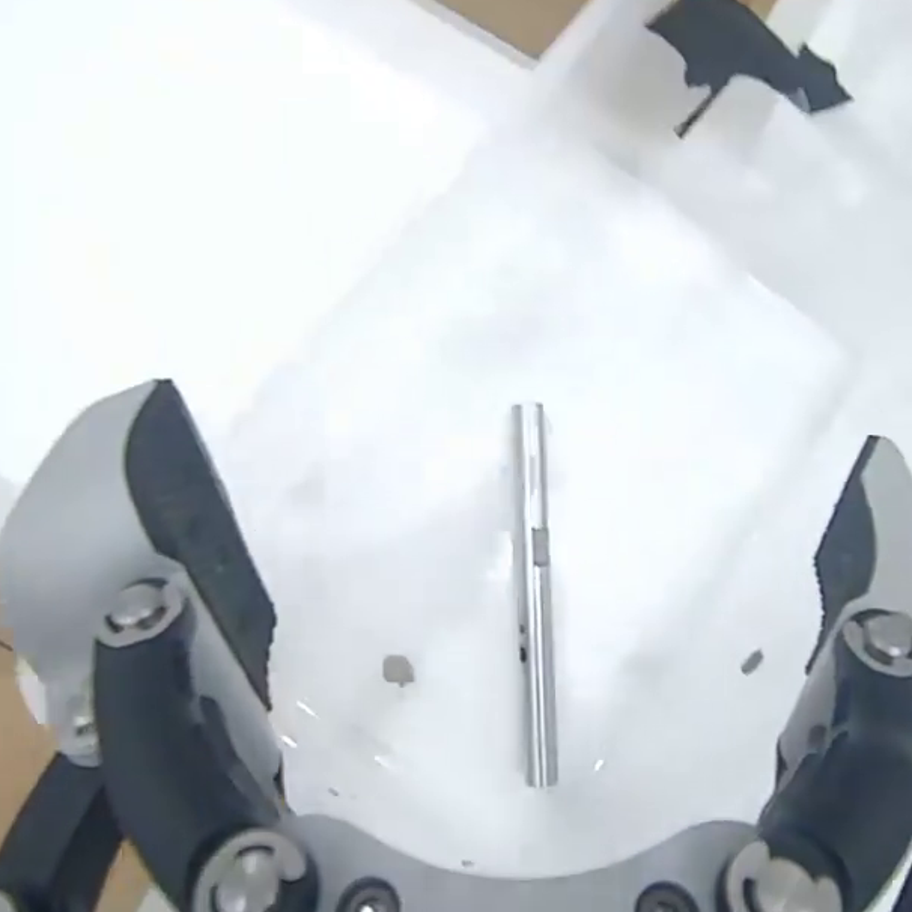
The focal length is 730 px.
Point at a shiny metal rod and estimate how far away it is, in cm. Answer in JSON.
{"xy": [532, 435], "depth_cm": 31.1}
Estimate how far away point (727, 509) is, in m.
0.320
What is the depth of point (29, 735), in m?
0.270
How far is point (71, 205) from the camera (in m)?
0.298
